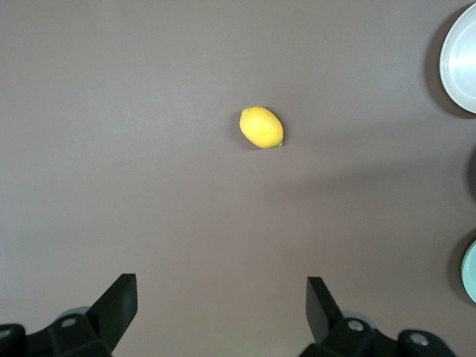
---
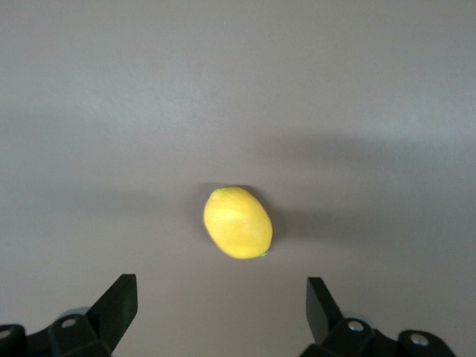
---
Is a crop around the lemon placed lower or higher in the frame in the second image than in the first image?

lower

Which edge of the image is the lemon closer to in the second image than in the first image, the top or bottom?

bottom

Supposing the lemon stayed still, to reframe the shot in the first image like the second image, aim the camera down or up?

up

